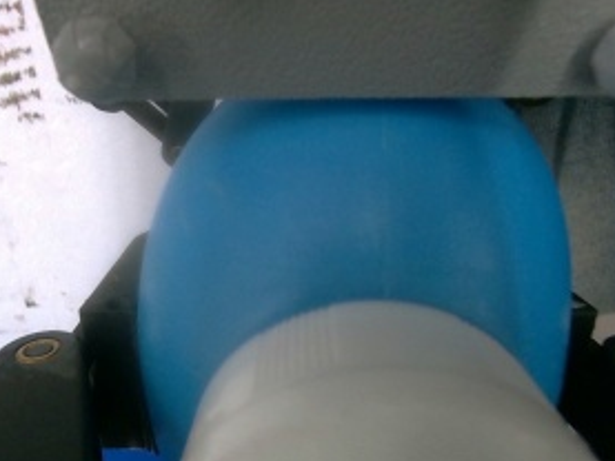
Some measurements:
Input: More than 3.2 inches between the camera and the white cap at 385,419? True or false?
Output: false
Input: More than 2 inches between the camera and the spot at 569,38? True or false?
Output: true
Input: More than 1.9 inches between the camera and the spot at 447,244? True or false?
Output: true
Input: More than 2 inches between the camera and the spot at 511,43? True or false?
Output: true
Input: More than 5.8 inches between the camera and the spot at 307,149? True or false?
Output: false
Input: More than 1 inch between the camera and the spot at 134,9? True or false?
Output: true
